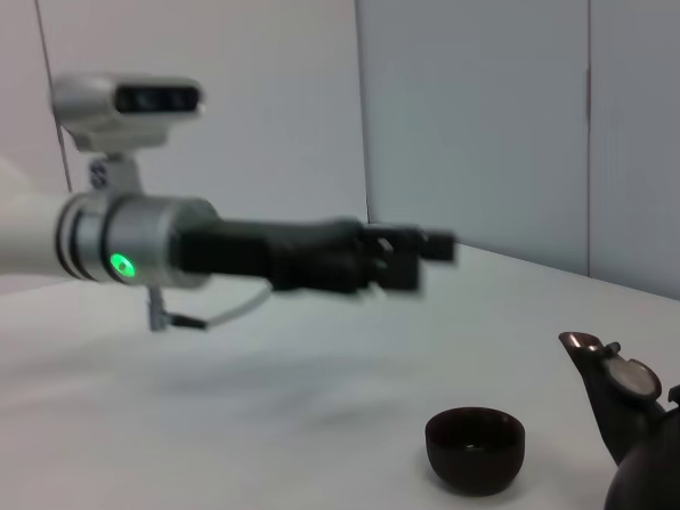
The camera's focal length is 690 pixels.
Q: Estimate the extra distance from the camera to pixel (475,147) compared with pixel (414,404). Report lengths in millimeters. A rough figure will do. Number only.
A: 339
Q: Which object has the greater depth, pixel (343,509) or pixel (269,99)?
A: pixel (269,99)
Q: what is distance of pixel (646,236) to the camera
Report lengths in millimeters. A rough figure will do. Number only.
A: 627
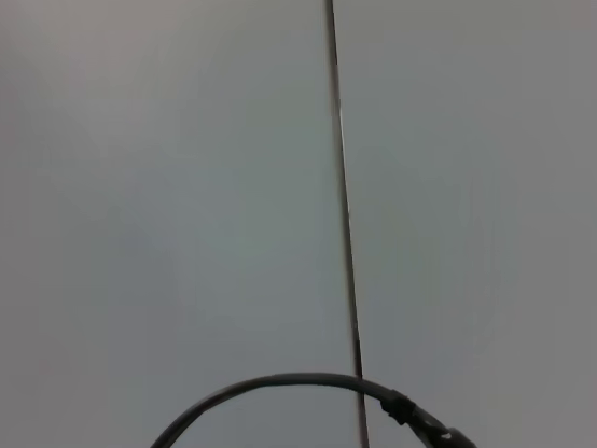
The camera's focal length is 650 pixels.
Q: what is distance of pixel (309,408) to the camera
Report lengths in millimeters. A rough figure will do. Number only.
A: 448
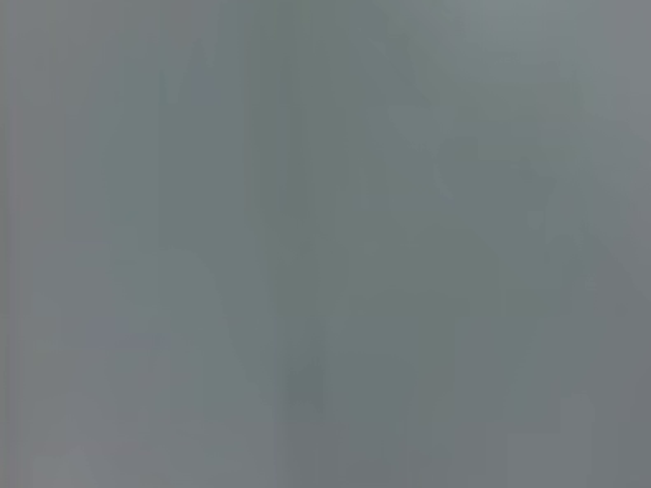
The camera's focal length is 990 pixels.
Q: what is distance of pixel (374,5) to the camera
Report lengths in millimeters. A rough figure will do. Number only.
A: 662
